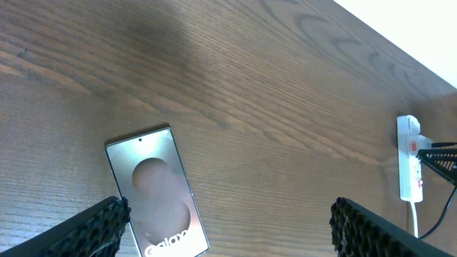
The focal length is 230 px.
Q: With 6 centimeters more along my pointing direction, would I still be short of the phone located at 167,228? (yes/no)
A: Yes.
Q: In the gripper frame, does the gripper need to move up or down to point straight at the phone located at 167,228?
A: Down.
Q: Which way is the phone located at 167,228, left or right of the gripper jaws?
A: left
